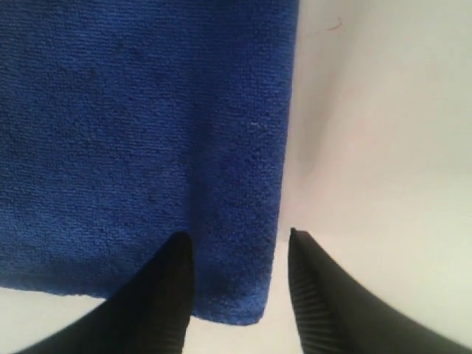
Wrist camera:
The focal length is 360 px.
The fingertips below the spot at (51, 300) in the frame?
no
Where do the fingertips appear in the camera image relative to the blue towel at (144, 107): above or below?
below
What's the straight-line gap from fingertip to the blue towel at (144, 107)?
around 61 mm
